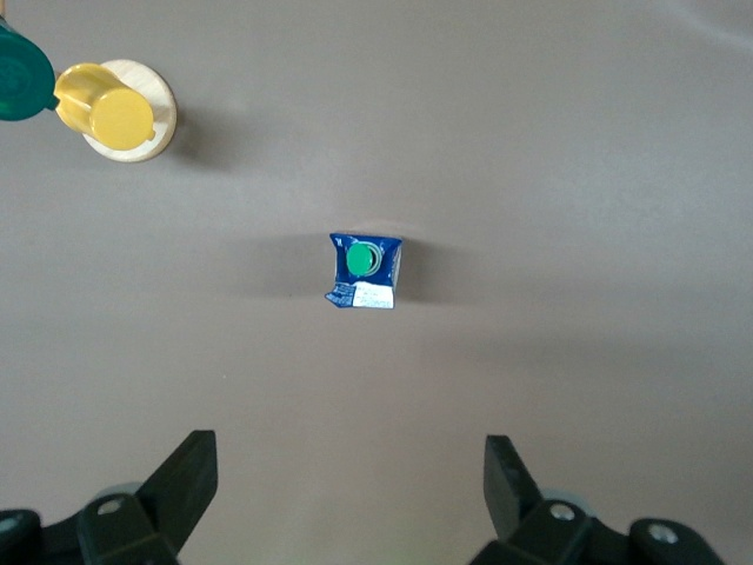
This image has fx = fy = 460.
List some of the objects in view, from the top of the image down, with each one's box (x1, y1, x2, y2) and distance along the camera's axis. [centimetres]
yellow cup: [54, 64, 155, 151]; 45.8 cm
blue carton: [326, 233, 402, 308]; 43.5 cm

